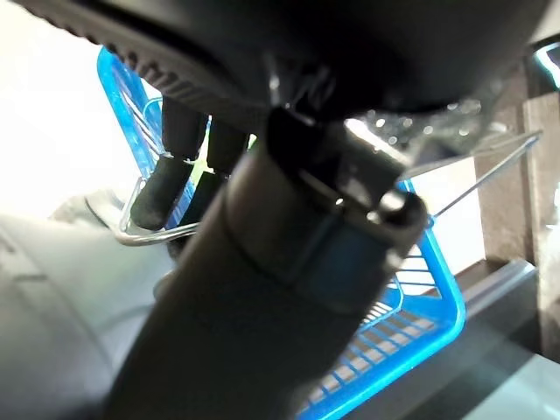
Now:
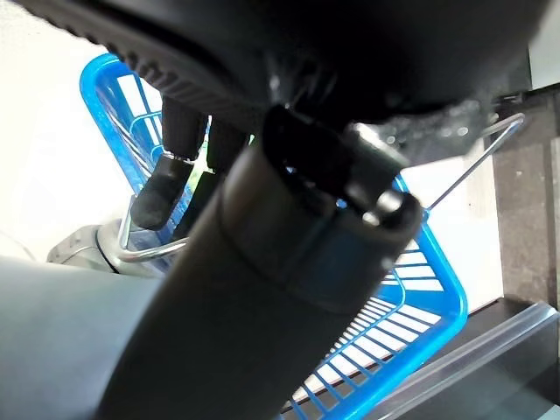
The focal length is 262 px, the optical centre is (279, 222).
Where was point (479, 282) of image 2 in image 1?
[461, 245]
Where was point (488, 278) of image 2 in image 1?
[470, 245]
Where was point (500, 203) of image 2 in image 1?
[478, 169]
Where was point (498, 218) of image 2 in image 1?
[477, 183]
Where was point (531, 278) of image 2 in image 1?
[509, 238]
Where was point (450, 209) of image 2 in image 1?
[431, 177]
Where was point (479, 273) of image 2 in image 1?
[461, 237]
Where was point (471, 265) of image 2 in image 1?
[453, 230]
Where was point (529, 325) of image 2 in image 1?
[509, 282]
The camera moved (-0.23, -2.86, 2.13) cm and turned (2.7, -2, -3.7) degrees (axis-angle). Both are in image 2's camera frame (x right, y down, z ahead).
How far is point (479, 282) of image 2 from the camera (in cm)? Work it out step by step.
Match in image 1: (461, 245)
Lens distortion: small
Without the rotation = (461, 245) rotated by (-2.7, 2, 3.7) degrees = (474, 271)
Parallax in y = 271 − 282 = -11 px
Pixels from centre = 271 − 222 = 49 px
Depth = (focal length × move down − pixels from centre × move ahead) ÷ parallax = (262 × (-2.86) − 49 × 2.13) ÷ (-11) = (-749.32 − 104.37) ÷ (-11) = -853.69 ÷ (-11) = 77.6 cm
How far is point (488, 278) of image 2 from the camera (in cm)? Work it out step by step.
Match in image 1: (470, 245)
Lens distortion: small
Without the rotation = (470, 245) rotated by (-2.7, 2, 3.7) degrees = (483, 271)
Parallax in y = 271 − 278 = -7 px, too small to triangulate
Depth by eye ≈ 78.2 cm
